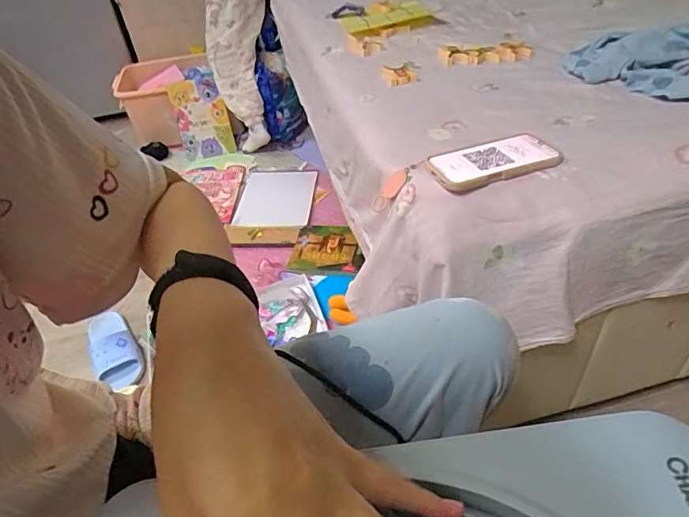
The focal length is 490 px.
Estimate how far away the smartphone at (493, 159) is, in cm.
61.8
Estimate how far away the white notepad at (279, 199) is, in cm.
150.2
